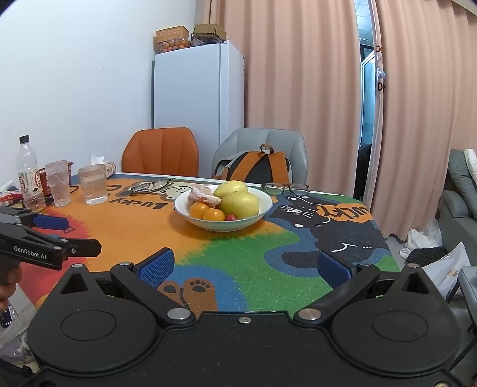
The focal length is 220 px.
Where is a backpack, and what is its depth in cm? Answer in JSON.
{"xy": [261, 167], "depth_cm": 96.1}
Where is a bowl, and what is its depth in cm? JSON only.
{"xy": [219, 226], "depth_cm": 38.1}
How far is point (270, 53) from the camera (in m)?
1.47
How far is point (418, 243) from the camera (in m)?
1.42
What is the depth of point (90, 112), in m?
0.88
